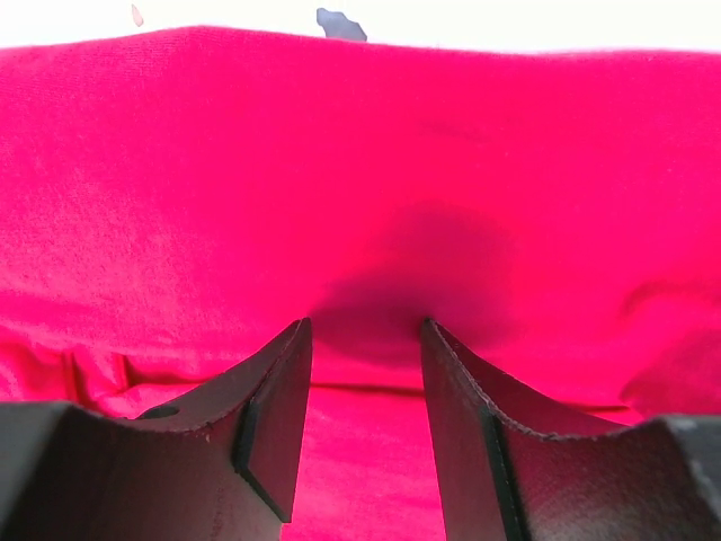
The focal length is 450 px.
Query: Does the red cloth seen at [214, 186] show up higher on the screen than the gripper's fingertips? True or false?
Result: true
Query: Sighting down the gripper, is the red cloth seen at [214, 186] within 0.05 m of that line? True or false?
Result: false
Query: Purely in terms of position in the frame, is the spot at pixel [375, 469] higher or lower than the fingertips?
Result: lower
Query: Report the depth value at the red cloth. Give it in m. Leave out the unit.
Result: 0.131
